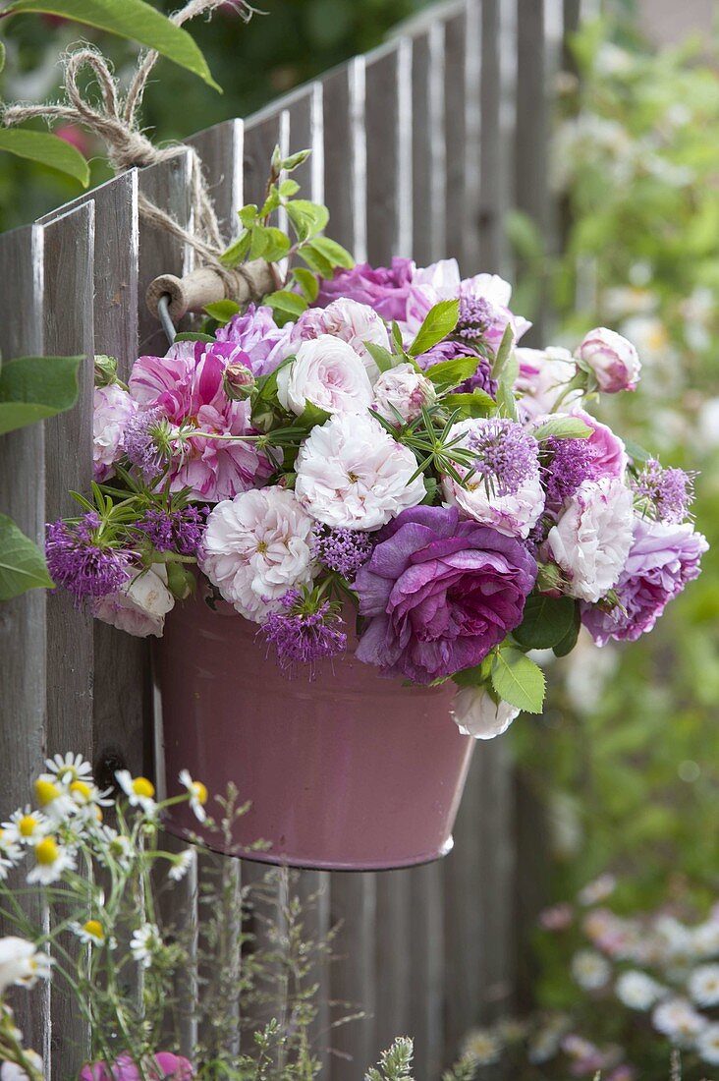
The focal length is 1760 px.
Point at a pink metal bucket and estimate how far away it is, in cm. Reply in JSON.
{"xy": [307, 749], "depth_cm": 78.3}
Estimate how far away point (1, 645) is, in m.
0.759
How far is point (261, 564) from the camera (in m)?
0.722
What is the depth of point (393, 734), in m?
0.786
